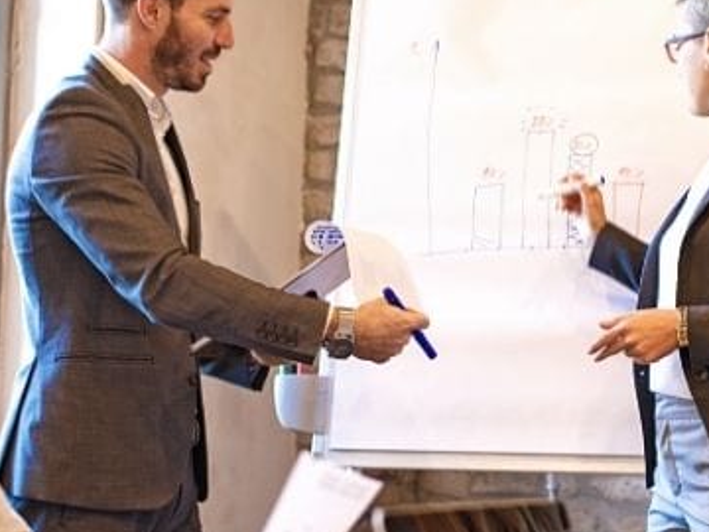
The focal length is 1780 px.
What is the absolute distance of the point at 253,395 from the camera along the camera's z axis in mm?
4708

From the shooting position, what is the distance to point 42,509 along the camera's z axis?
2.93 meters

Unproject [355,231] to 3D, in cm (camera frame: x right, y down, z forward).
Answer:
(0, -7, 343)

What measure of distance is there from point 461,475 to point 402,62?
132 centimetres

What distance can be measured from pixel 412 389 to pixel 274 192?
1125 millimetres

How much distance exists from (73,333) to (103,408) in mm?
143

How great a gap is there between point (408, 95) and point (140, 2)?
38.0 inches

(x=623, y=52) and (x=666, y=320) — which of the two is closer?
(x=666, y=320)

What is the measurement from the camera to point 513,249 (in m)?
3.83

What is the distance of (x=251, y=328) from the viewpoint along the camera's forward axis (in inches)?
118

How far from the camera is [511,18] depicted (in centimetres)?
397

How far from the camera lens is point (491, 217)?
12.7ft

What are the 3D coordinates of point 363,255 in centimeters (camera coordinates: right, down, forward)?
(2, -2, 338)

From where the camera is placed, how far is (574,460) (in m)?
3.72

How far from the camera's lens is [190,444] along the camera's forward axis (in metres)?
3.06

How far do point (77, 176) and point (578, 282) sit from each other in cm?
126

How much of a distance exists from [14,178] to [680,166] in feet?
4.71

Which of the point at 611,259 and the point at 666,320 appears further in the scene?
the point at 611,259

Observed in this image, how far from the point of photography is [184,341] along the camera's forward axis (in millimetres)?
3111

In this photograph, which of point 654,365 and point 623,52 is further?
point 623,52

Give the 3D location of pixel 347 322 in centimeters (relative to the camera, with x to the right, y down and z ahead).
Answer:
(-1, 10, 314)
